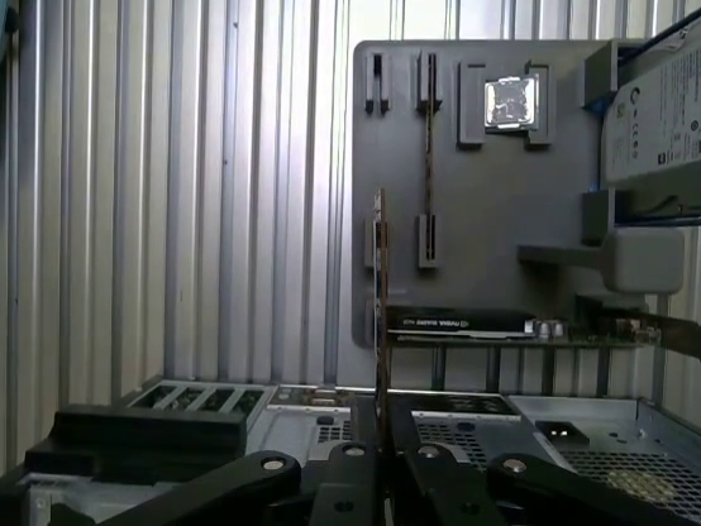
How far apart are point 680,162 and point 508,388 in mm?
185

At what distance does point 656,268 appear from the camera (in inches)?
8.41

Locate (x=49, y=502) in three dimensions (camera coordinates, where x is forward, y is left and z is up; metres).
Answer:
(0.200, 0.122, -0.098)

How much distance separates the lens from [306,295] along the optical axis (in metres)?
0.359

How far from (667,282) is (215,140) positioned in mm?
287

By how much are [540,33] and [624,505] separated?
336mm

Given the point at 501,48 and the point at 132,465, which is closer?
the point at 132,465

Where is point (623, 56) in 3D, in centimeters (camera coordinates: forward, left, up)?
(31.3, -17.2, 13.0)

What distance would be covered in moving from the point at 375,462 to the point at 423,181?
260mm

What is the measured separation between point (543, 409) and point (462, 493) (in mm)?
284

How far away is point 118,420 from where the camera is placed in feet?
0.751

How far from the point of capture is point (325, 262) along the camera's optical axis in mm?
357

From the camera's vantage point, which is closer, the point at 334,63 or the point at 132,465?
the point at 132,465

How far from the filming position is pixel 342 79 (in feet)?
1.152

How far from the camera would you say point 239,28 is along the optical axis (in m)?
0.351

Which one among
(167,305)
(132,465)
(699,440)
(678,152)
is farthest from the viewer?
(167,305)

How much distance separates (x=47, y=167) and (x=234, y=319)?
6.88 inches

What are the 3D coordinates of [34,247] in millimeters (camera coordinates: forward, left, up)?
(359, 231, 12)

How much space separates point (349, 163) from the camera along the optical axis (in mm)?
353

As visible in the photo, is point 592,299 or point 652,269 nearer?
point 652,269

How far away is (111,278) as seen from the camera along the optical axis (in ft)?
1.179

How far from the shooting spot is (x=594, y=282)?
0.350 metres

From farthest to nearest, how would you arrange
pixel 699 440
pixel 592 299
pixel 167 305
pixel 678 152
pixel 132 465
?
pixel 167 305 → pixel 592 299 → pixel 699 440 → pixel 678 152 → pixel 132 465
